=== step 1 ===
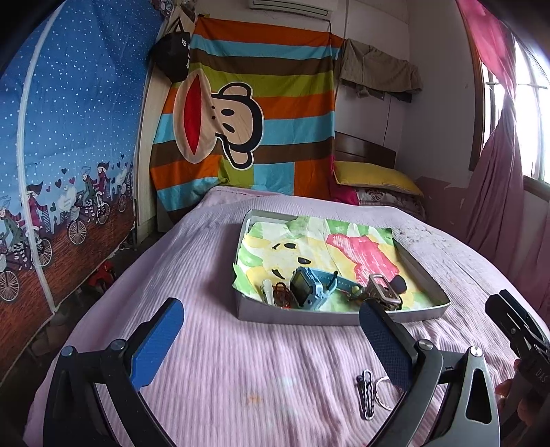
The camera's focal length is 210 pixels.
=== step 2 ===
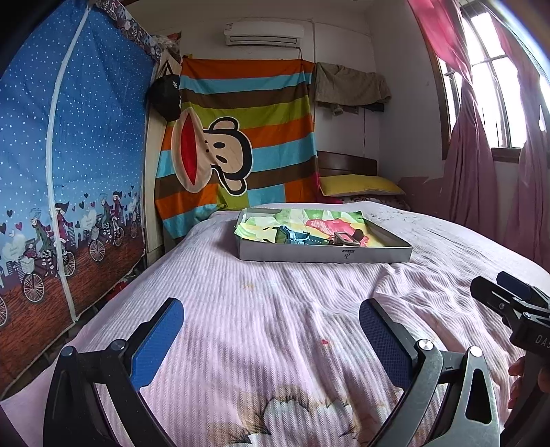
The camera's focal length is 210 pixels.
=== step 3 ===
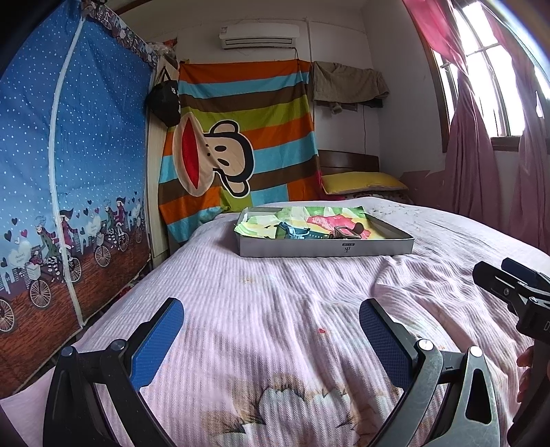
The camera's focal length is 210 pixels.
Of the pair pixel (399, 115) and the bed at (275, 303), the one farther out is pixel (399, 115).
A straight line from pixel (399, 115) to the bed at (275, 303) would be 203.6 cm long.
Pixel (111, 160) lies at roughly 71.4 cm from the camera.
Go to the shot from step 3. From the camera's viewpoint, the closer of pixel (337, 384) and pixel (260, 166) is pixel (337, 384).
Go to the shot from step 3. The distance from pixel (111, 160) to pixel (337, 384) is 108.8 cm.
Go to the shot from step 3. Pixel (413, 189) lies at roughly 137.6 cm from the camera.
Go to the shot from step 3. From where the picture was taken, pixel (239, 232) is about 33.5 cm away.
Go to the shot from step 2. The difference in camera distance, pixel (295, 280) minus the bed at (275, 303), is 5.9 cm.
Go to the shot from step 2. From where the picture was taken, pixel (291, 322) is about 18.9 cm away.
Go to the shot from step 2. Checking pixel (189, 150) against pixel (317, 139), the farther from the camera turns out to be pixel (317, 139).
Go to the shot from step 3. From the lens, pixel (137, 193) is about 97.8 cm away.
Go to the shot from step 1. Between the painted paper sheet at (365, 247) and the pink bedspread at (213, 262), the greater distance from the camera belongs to the painted paper sheet.
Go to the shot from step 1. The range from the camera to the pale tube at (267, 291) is 25.3 cm.
